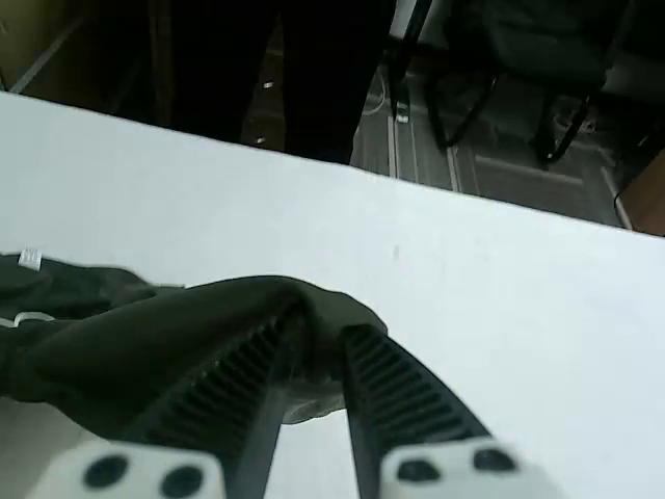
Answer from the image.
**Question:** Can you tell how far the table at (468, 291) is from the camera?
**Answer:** 0.462 m

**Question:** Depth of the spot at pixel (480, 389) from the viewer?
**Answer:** 0.401 m

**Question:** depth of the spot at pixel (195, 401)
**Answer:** 0.091 m

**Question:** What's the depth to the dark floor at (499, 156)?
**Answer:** 1.722 m

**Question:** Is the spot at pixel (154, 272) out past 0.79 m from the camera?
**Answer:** no

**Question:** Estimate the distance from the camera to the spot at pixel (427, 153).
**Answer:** 1.638 m

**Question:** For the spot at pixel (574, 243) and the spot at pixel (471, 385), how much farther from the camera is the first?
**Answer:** 0.140 m

